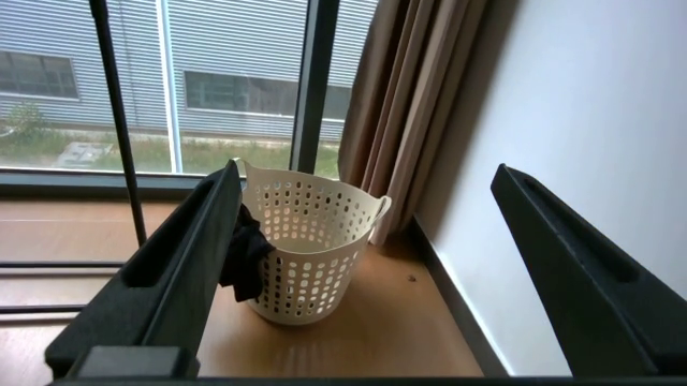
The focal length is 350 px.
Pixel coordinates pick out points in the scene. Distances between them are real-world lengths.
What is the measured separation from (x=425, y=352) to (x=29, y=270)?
4.007ft

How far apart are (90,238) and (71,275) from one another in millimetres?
179

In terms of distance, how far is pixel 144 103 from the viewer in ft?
4.529

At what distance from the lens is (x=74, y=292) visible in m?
1.007

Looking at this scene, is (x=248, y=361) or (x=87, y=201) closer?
(x=248, y=361)

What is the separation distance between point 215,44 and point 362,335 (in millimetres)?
1184

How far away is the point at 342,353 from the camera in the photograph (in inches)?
38.44

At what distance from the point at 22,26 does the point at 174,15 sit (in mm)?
488

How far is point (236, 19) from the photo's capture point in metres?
1.283

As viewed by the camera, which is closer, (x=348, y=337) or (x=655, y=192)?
(x=655, y=192)

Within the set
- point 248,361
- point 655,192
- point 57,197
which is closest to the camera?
point 655,192

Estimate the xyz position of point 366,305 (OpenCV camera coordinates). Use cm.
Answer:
(7.4, 35.9, 114.6)

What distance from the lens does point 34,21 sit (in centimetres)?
116.2

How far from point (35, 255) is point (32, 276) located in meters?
0.109

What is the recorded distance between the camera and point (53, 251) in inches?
44.72

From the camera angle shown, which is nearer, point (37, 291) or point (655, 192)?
point (655, 192)

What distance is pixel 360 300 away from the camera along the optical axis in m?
1.156

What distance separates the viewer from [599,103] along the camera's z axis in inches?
28.83

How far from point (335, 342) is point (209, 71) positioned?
44.77 inches

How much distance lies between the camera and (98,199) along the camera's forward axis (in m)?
1.403

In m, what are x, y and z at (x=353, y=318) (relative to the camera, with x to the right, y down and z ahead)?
(0.030, 0.384, 1.086)

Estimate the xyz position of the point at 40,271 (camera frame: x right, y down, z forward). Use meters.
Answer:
(-0.929, 0.231, 1.045)

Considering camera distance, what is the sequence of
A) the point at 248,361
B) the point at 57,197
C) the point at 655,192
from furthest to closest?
the point at 57,197 > the point at 248,361 > the point at 655,192
